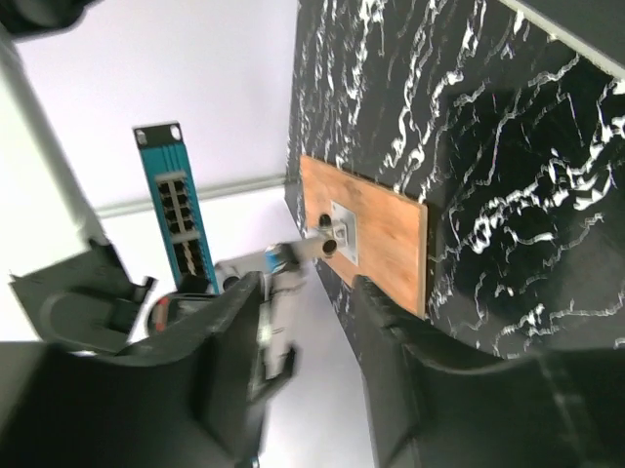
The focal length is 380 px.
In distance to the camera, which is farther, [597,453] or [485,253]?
[485,253]

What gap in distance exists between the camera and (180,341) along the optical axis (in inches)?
3.13

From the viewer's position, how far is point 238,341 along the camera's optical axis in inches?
4.67

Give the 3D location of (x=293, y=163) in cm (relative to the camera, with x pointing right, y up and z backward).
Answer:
(-5.1, 18.4, -94.6)

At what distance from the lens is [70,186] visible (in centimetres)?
26.4

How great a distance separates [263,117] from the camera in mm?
945

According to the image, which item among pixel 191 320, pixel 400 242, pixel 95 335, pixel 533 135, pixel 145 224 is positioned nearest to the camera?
pixel 191 320

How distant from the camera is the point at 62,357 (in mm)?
44

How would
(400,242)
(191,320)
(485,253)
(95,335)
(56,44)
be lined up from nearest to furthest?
(191,320) < (95,335) < (485,253) < (400,242) < (56,44)

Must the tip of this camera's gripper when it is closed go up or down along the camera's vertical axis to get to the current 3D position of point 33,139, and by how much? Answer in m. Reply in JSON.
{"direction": "up", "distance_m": 0.084}

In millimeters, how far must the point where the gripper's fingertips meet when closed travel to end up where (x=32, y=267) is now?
207

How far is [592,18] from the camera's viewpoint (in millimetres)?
253

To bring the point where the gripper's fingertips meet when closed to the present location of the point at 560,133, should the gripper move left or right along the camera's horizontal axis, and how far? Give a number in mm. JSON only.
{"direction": "right", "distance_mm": 191}

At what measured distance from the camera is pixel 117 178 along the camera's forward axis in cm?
92.8

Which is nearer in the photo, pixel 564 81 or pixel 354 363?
pixel 564 81

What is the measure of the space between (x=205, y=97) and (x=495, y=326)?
752 mm

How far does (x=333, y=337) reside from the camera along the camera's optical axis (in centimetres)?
86.7

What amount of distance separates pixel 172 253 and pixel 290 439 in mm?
510

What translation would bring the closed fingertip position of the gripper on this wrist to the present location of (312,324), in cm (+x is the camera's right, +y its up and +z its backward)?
(-0.1, -18.2, -73.3)

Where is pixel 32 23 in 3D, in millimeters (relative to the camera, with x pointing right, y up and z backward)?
(-220, 168, -296)

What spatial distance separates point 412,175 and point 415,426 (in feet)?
1.415

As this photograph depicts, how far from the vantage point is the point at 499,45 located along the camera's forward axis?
32.2 cm

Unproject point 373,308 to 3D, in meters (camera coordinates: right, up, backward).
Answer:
(0.018, -0.022, -0.118)

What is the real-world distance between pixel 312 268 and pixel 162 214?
1.994 ft

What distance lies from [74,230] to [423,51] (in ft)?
1.239

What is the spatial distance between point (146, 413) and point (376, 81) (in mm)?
520

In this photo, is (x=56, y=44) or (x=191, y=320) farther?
(x=56, y=44)
